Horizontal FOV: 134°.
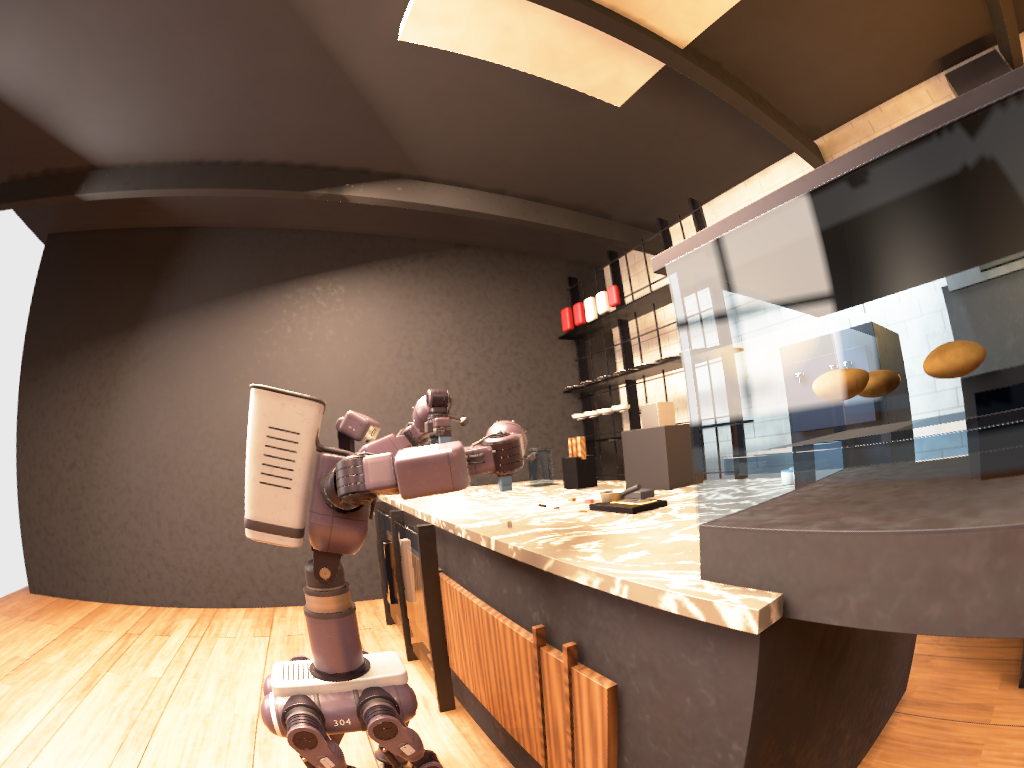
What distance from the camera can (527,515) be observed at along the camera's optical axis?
66.39 inches

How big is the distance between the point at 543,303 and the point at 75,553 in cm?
539.3

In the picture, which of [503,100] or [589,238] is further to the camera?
[589,238]

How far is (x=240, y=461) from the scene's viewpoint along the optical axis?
10.346 feet

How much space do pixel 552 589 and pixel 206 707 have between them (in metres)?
1.978

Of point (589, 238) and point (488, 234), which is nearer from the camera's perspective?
point (589, 238)

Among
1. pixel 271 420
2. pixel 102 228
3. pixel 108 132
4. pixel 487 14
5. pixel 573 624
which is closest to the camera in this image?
pixel 573 624

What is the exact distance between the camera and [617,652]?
0.789 m

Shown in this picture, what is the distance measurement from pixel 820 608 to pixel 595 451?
167.71 inches

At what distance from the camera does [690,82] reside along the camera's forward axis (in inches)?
87.44

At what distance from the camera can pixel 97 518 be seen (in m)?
2.422

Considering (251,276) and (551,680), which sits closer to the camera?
(551,680)

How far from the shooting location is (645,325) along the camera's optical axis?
463.8 cm

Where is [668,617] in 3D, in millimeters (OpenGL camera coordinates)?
(280, -418, -675)

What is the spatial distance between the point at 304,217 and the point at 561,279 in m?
2.878

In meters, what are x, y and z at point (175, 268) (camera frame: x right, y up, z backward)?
(-3.077, 1.056, -3.089)

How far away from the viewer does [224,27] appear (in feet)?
4.632

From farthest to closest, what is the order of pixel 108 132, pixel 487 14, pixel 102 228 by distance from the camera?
pixel 102 228
pixel 108 132
pixel 487 14

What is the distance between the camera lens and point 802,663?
21.79 inches

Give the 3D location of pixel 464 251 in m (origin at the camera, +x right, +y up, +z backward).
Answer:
(-0.499, 1.392, -4.448)

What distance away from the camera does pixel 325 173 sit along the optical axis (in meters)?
2.839

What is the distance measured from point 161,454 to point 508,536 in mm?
3325

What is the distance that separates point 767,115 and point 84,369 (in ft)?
18.644
